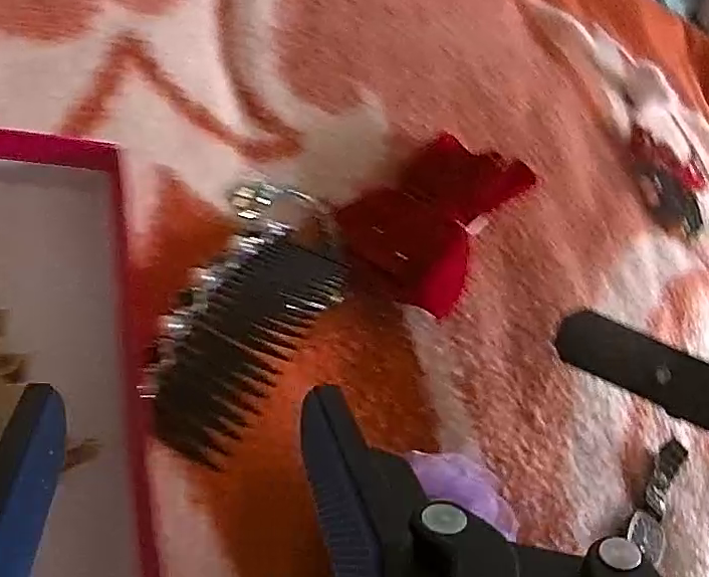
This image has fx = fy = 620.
| the point at (233, 234) camera depth | 10.4 in |
| greater camera distance (the point at (439, 383), the point at (638, 199)) | The point at (638, 199) |
| distance the point at (233, 234) to the point at (231, 428) | 3.6 in |
| the point at (204, 454) z distance from camera | 8.1 in |
| Distance (the point at (246, 529), the point at (439, 383)) | 4.5 in |
| straight-line distance the point at (204, 454) to the point at (638, 199) | 14.6 in |
| distance from camera to the point at (231, 428) | 8.4 in |
| distance from camera to the point at (246, 529) | 8.1 in |
